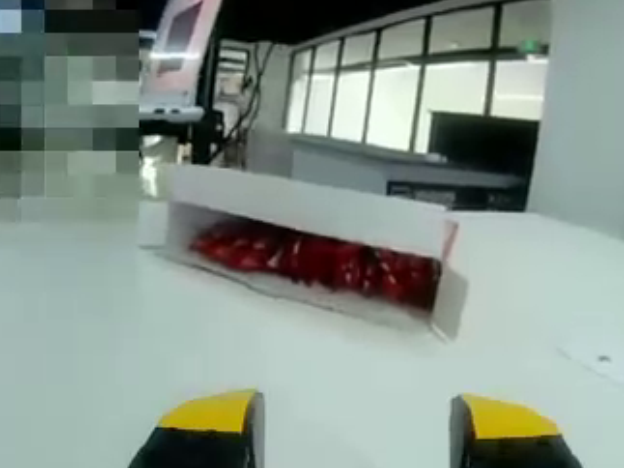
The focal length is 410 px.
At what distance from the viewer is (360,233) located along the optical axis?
29.0 cm

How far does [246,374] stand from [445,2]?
4.339 m

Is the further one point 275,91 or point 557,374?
point 275,91

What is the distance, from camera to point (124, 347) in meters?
0.209

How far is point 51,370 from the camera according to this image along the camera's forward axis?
0.172 meters

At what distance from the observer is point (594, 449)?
0.137 meters

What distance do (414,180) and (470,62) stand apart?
2.142 meters

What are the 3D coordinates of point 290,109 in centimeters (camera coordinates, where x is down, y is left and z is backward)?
(-161.3, 29.7, -513.8)

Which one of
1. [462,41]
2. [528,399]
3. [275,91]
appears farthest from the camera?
[275,91]

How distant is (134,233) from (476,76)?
3.715m

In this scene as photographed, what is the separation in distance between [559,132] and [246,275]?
8.128 ft

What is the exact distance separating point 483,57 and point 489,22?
355 mm

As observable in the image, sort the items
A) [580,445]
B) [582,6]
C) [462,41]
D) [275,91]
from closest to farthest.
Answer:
[580,445], [582,6], [462,41], [275,91]

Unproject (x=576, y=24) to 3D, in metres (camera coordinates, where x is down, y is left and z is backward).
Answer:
(-1.300, -1.634, -1.900)

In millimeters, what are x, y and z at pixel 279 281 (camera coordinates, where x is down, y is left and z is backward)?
(38, 26, -323)

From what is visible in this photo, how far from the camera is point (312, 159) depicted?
263.0 cm

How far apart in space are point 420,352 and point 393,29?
15.826 feet

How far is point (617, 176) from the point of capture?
1818 millimetres

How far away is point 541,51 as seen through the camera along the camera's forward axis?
2714 mm

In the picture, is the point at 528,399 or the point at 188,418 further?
the point at 528,399

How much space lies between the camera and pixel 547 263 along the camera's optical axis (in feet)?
1.433

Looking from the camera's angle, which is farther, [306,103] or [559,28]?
[306,103]

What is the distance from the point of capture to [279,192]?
12.39 inches
